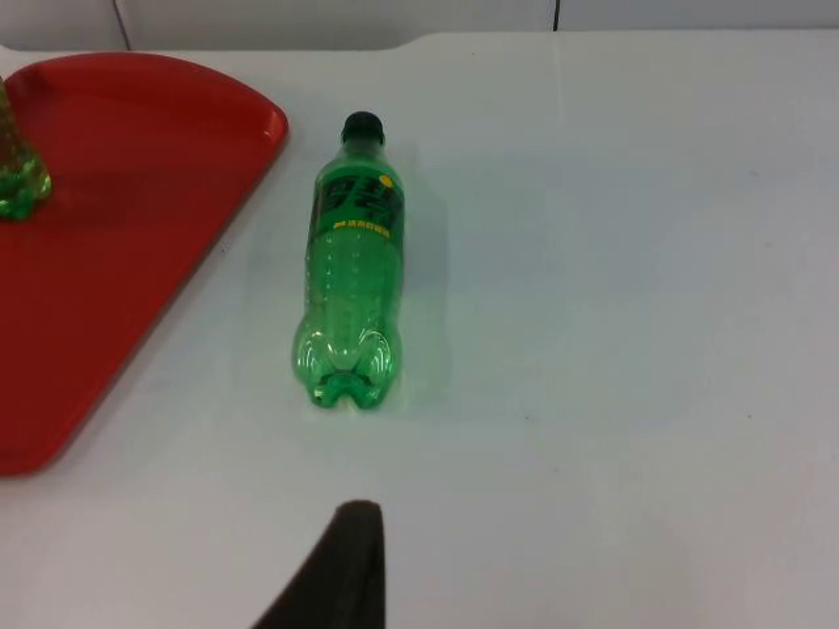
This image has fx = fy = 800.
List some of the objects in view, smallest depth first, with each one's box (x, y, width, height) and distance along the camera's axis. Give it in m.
1. green plastic bottle: [294, 111, 110, 298]; 0.442 m
2. red tray: [0, 54, 288, 420]; 0.621 m

